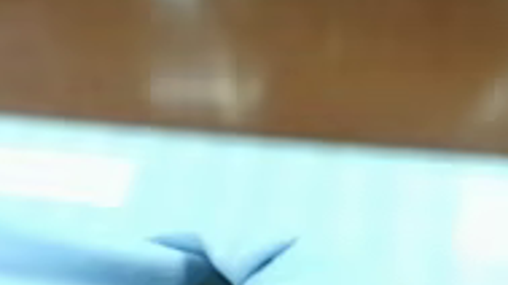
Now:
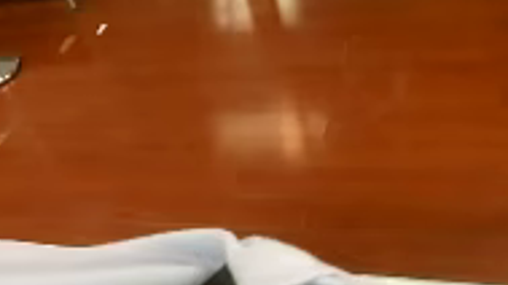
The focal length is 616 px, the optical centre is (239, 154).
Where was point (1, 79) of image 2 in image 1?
out of view
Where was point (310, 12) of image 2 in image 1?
out of view
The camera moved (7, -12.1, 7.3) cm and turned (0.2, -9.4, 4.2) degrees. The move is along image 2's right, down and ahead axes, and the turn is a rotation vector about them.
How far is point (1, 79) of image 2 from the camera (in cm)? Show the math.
Match in image 1: out of view, so can't triangulate
Estimated depth ≈ 132.1 cm
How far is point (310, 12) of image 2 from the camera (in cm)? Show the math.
Match in image 1: out of view, so can't triangulate
Estimated depth ≈ 122.5 cm
